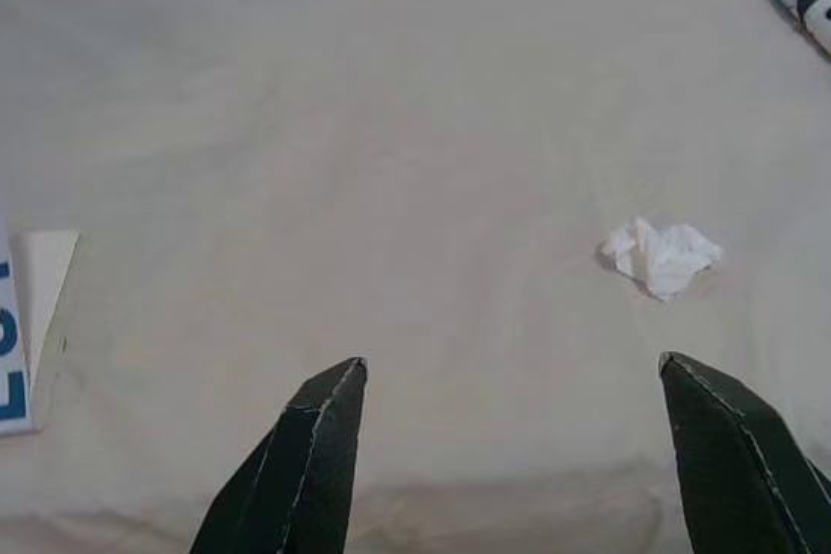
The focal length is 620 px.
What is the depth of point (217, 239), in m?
0.402
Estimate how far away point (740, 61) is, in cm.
54.3
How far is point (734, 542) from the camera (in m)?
0.079
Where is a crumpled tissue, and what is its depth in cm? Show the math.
Position in the image: (659, 255)
Opposite edges: (620, 226), (694, 276)
Span in the image = √((694 - 620)² + (276 - 226)²) = 89 px
True span ≈ 5.7 cm
Distance from the camera = focal length × true span / span in the image = 620 × 5.7 / 89 = 39.7 cm
